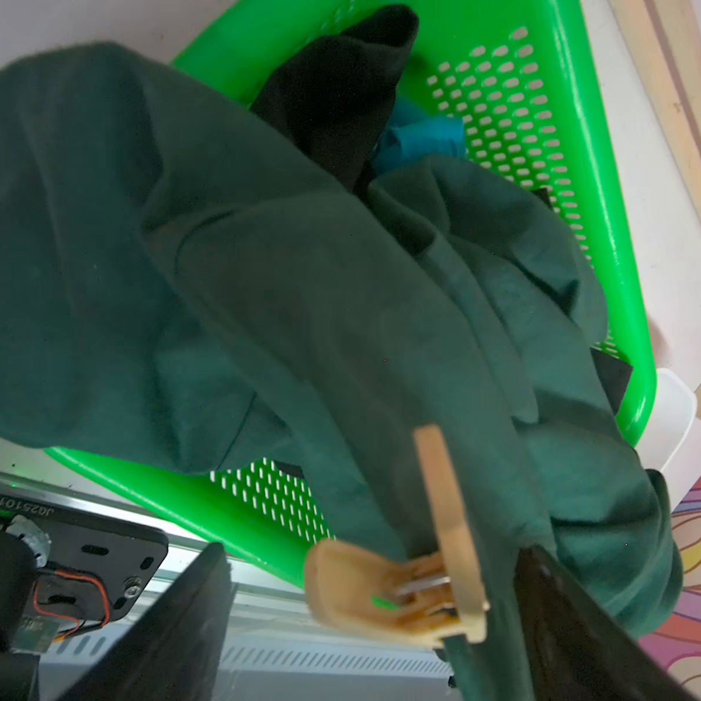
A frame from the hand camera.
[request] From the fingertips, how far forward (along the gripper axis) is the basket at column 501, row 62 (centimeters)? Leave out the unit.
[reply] 16.3
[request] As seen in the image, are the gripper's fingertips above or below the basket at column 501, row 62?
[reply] below
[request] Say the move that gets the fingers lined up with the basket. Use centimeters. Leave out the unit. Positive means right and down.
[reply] [6.4, -11.7]
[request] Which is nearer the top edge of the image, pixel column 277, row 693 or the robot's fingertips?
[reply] the robot's fingertips
